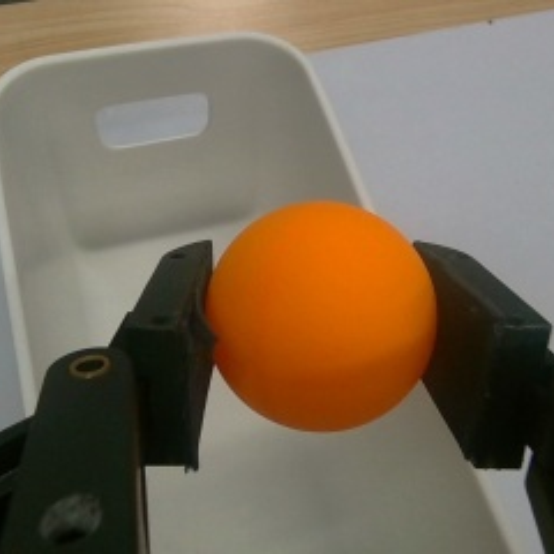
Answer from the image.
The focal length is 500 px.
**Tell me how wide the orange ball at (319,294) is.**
40 millimeters, roughly.

